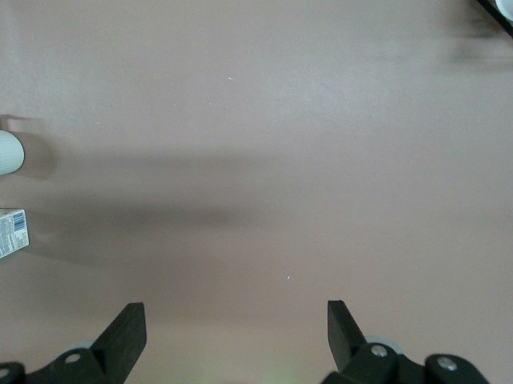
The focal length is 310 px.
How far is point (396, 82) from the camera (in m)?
0.502
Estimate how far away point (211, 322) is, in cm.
62.0
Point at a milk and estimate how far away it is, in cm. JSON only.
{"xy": [12, 232], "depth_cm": 55.1}
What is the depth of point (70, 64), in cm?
51.6
